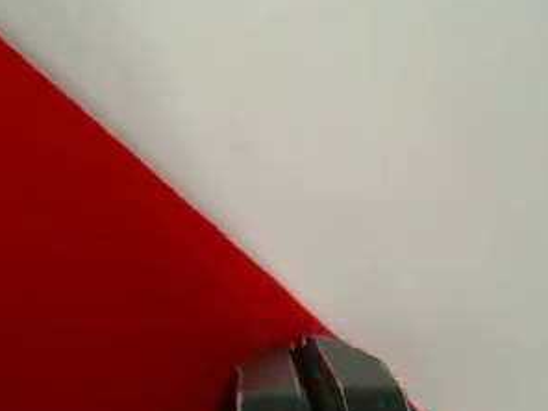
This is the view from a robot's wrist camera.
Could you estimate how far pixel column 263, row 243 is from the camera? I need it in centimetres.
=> Approximately 10.0 cm
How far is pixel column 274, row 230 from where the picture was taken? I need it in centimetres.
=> Approximately 10.0 cm
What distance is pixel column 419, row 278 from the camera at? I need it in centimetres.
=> Approximately 10.1 cm
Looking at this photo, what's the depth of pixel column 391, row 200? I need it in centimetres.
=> Approximately 10.0 cm
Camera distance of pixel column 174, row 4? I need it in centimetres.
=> Approximately 10.0 cm
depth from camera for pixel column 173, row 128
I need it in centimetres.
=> Approximately 10.0 cm
